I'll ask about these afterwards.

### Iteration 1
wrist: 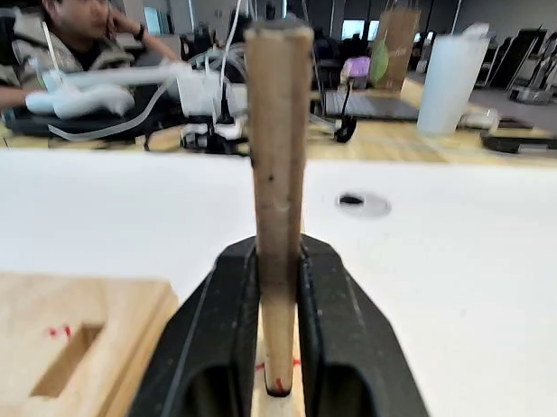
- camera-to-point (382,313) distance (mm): 62
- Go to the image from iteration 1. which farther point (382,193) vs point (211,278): point (382,193)
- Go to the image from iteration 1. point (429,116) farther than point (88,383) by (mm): 432

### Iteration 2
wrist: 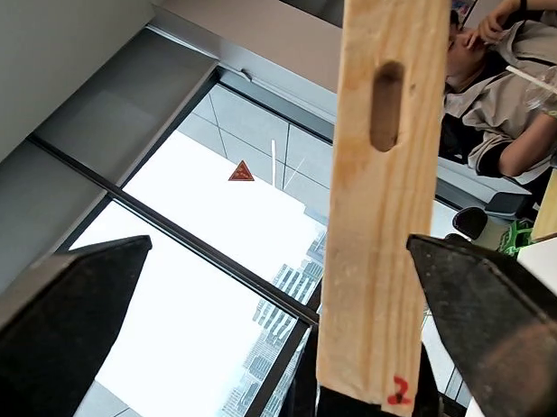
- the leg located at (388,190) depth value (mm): 98
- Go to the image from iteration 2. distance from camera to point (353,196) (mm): 100
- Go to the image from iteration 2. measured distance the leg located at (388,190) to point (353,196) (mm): 12
